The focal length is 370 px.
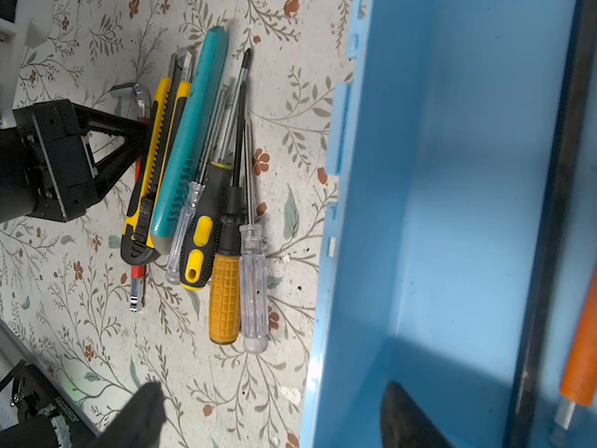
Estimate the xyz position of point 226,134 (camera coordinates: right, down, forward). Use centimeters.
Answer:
(-5.0, -5.8, 24.6)

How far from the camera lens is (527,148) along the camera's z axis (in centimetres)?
16.3

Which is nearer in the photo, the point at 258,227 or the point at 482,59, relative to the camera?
the point at 482,59

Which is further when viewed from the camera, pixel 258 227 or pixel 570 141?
pixel 258 227

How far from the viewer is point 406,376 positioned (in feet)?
0.640

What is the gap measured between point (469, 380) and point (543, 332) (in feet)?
0.125

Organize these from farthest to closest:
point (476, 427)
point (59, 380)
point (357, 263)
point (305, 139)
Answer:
point (59, 380), point (305, 139), point (476, 427), point (357, 263)

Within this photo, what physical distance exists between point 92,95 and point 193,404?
11.20 inches

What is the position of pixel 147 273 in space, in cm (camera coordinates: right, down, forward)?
(-13.2, 3.9, 31.4)

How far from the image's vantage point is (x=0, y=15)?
0.644 ft

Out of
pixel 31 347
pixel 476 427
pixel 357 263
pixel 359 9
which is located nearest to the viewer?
pixel 359 9

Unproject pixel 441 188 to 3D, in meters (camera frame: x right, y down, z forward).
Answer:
(0.067, -0.017, 0.181)

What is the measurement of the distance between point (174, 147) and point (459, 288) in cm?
19.1

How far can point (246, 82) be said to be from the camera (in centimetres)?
24.6

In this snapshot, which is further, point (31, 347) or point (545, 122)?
point (31, 347)

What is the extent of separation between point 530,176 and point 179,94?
0.741 ft

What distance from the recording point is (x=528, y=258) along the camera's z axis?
0.544ft

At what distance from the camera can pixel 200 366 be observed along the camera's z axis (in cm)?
28.2

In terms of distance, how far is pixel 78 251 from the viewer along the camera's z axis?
372mm

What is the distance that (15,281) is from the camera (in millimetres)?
458

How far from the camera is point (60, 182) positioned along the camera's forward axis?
21.1 centimetres

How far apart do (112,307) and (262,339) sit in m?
0.189

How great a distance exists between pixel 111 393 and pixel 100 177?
20.6 centimetres
